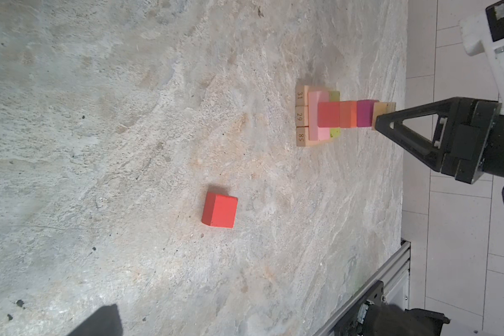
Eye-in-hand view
Is the magenta cube at pixel [367, 103] nearer the camera than the red cube at pixel [219, 204], or is it the reverse?
red cube
how wide the red cube at pixel [219, 204] is? Answer in centimeters. No need to be exact. Number only.
3
